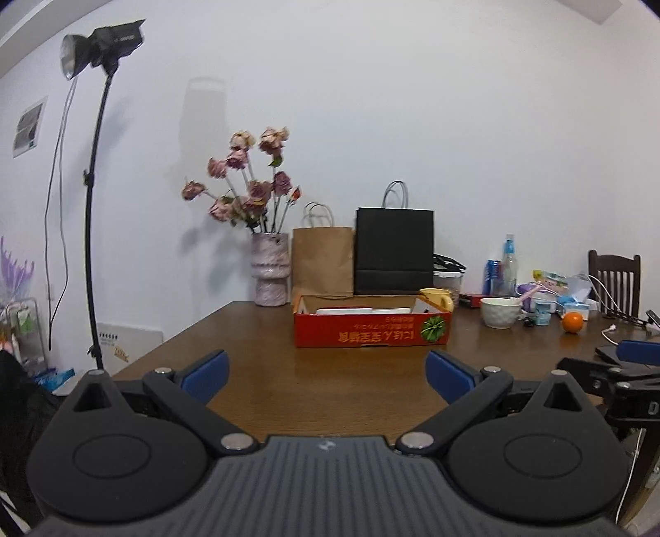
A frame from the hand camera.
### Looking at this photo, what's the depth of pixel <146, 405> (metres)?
0.081 m, roughly.

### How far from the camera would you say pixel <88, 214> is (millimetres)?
About 765 mm from the camera.

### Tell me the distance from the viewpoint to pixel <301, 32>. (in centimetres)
Somewhere near 99.2 cm.

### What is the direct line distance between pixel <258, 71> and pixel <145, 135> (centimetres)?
The distance is about 55.5 cm.

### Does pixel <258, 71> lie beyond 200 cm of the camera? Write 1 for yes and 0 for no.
0

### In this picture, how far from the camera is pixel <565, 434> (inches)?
Pixel <565, 434> sits about 1.9 in away.

